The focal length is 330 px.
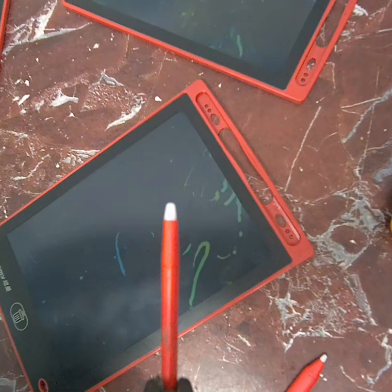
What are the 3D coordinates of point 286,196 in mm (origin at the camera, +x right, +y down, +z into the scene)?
(61, 0, 233)

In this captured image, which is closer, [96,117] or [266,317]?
[266,317]

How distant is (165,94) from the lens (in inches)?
10.21

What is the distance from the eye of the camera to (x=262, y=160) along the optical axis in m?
0.24

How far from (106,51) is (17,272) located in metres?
0.18

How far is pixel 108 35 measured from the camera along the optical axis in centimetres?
27.7

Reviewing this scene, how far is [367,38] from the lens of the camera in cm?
24.4

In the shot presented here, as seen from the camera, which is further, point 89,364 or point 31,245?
point 31,245

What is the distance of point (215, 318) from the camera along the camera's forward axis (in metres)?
0.23

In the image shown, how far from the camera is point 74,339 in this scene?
233 millimetres

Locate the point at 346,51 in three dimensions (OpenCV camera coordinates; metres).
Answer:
(0.104, -0.094, 0.244)

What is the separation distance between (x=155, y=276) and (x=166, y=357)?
148 millimetres

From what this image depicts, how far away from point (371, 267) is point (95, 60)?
25.3 cm

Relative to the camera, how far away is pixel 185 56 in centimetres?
26.1

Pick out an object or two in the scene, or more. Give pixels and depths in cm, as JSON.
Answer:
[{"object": "tilted red-framed writing tablet", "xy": [142, 250], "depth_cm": 23.7}, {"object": "red stylus", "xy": [170, 286], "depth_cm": 8.3}]

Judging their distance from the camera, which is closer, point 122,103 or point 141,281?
point 141,281

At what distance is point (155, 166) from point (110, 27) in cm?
12.5

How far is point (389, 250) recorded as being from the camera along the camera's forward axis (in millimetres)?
217
